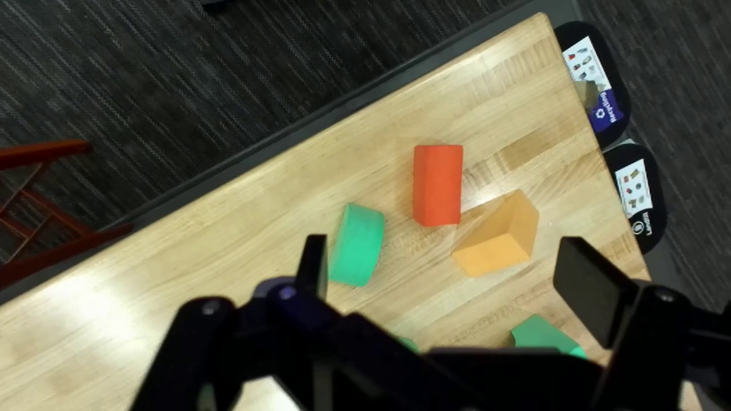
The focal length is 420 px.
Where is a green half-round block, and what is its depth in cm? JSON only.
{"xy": [358, 245], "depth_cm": 38.1}
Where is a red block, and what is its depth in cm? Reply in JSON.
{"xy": [438, 185], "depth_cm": 38.6}
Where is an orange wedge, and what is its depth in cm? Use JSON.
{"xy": [495, 243], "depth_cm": 40.6}
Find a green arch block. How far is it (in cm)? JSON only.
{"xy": [542, 334], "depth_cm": 44.0}
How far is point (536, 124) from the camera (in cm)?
43.5
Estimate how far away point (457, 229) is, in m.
0.439
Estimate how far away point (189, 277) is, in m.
0.400
